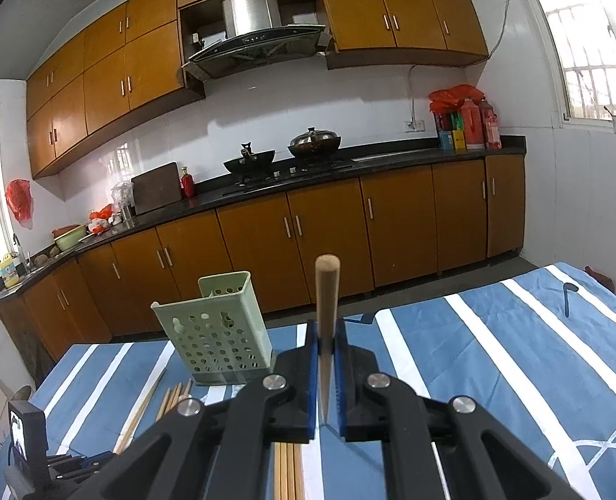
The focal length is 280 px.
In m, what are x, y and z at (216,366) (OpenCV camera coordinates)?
(-0.130, 0.160, 0.345)

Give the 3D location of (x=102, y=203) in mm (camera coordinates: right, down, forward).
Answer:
(-1784, -419, 1877)

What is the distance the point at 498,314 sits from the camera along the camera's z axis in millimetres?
362

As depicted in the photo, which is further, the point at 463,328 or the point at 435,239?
the point at 435,239

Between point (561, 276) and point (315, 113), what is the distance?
1.783m

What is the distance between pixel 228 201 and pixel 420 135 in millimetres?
1467

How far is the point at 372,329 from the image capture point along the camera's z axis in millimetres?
415

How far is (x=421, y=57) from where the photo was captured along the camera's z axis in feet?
4.856

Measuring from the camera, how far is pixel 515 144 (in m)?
1.377

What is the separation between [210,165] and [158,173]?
41.1 cm

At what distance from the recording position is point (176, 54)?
1240mm

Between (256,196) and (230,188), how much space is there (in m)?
0.346

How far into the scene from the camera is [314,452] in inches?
9.21

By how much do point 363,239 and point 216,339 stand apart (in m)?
1.254

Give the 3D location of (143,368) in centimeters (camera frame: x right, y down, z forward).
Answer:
(-30.7, 21.2, 41.0)

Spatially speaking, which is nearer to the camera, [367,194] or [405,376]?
[405,376]

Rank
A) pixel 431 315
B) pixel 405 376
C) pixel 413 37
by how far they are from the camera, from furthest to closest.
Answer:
pixel 413 37 > pixel 431 315 > pixel 405 376

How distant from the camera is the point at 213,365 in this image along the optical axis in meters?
0.345

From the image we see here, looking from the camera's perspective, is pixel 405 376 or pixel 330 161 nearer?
pixel 405 376

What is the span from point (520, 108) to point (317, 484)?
2.078 m

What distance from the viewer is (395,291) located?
1.629 m

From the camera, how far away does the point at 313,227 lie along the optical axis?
145.7 cm

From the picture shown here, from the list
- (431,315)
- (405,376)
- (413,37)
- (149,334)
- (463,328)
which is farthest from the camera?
(149,334)
